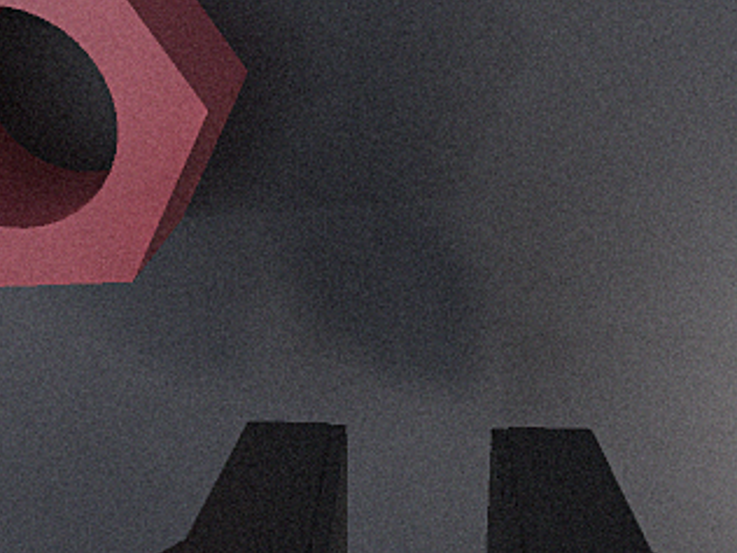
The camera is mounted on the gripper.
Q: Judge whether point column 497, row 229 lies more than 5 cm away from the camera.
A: Yep
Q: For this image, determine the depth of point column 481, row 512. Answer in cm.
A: Roughly 11.7 cm
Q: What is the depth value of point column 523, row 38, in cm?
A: Roughly 9.3 cm
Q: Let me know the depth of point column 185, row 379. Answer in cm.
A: Roughly 11.3 cm
